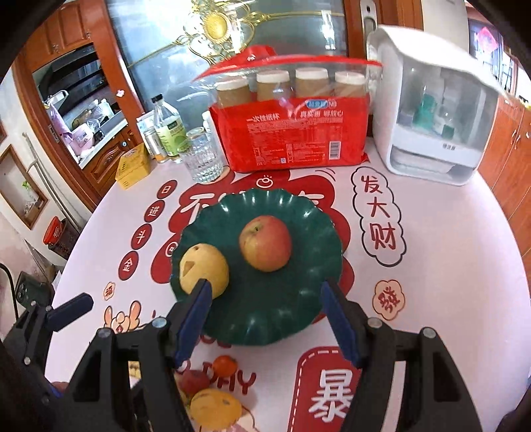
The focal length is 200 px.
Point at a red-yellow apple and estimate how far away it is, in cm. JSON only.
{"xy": [264, 239], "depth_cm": 23.0}
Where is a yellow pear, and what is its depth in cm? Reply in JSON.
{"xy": [201, 261], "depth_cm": 22.6}
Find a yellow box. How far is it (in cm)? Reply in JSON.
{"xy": [133, 167], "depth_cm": 46.1}
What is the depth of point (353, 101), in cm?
26.4
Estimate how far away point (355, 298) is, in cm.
22.9
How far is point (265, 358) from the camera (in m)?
0.20
